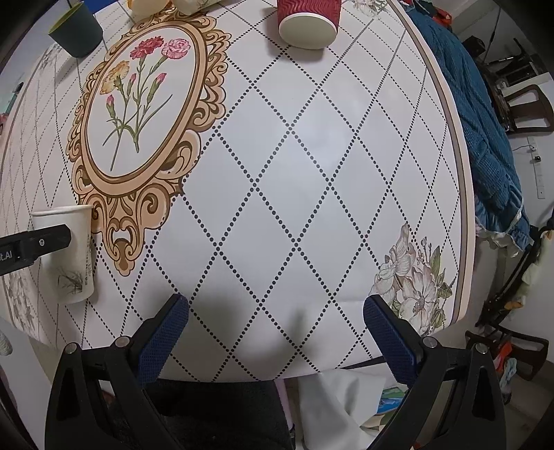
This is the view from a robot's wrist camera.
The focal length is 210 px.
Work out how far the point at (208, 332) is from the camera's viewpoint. ~184 mm
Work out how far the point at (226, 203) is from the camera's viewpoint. ~180 mm
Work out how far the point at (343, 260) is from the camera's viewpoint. ~193 mm
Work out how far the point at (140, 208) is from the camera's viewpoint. ~171 mm
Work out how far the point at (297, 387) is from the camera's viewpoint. ~558 mm
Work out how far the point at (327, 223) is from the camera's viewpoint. ~190 mm
